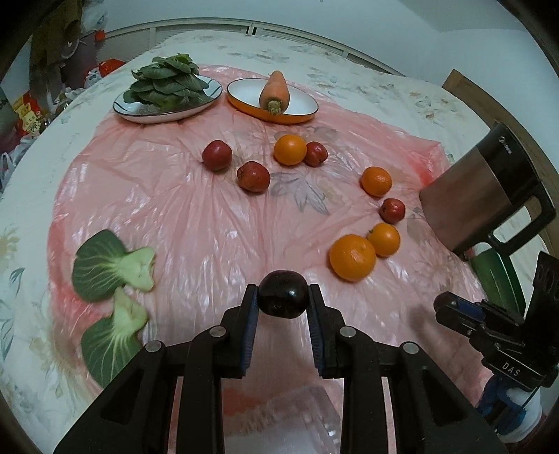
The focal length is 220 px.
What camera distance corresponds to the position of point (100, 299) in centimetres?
11.7

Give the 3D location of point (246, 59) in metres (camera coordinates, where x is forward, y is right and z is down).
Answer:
(0.469, -0.102, -0.521)

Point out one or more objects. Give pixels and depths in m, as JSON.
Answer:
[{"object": "orange dish", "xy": [245, 94], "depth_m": 0.317}, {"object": "pink plastic sheet", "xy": [196, 217], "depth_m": 0.175}, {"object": "dark plum", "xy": [283, 293], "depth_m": 0.104}, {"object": "carrot", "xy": [274, 92], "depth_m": 0.275}]

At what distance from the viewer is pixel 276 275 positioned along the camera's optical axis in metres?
0.112

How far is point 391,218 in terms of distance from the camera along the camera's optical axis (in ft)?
0.812

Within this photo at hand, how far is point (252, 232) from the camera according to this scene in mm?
187

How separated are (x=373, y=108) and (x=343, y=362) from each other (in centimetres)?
65.1

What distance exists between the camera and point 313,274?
184 mm

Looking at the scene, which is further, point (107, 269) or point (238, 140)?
point (238, 140)

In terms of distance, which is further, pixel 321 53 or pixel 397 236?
pixel 321 53

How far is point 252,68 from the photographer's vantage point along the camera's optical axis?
0.427 meters

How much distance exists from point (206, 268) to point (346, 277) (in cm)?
12.0

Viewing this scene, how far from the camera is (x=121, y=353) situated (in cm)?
10.3

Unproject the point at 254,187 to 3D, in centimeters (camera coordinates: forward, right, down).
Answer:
(20.5, -2.5, -4.7)

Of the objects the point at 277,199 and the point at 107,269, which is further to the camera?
the point at 277,199

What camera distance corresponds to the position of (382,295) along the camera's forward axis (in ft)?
0.626

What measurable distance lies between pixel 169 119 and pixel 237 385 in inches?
12.44

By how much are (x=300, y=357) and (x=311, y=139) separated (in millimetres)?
287
